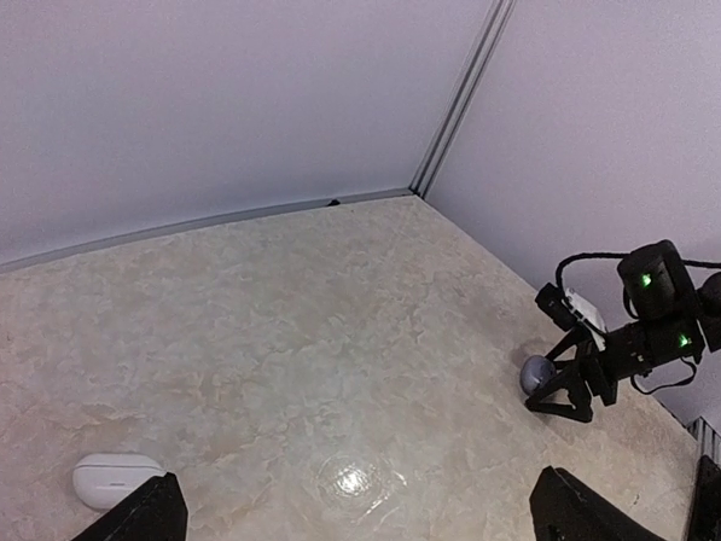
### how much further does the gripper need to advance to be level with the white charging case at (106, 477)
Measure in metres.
0.094 metres

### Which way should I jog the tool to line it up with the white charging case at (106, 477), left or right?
left

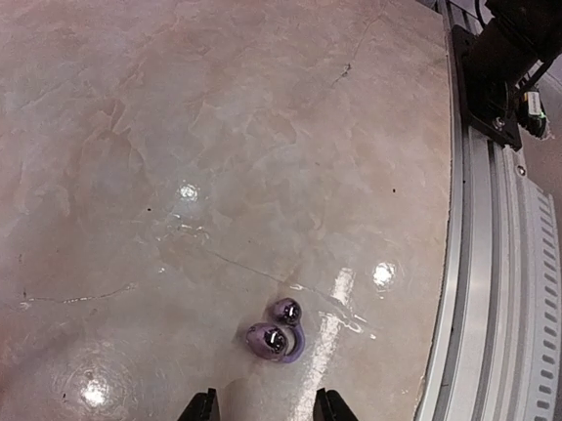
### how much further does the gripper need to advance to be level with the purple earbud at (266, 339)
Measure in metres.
0.046 metres

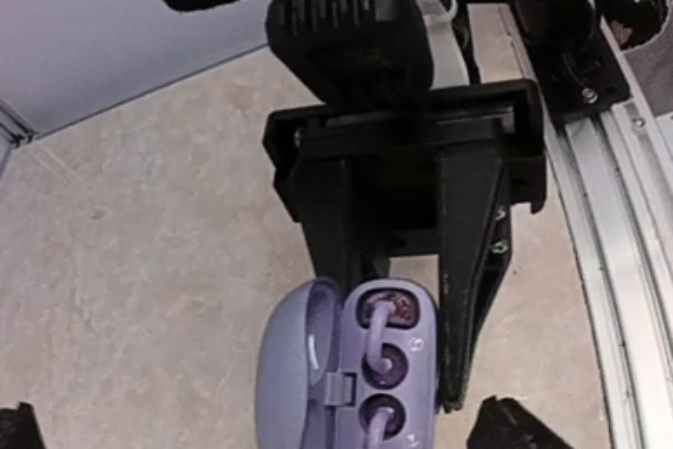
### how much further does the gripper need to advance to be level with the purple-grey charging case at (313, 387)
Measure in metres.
0.046 metres

